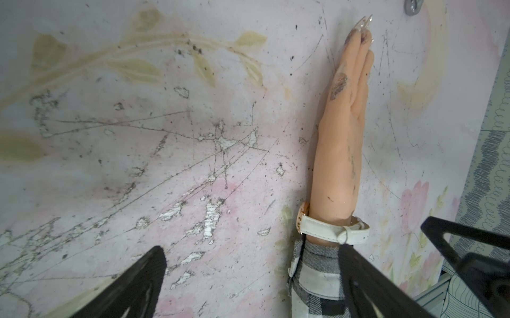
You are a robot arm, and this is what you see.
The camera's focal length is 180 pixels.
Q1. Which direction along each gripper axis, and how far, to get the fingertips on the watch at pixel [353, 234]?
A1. Right: 3.7 inches / down: 1.8 inches / forward: 2.1 inches.

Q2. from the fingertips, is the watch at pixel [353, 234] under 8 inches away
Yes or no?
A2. Yes.

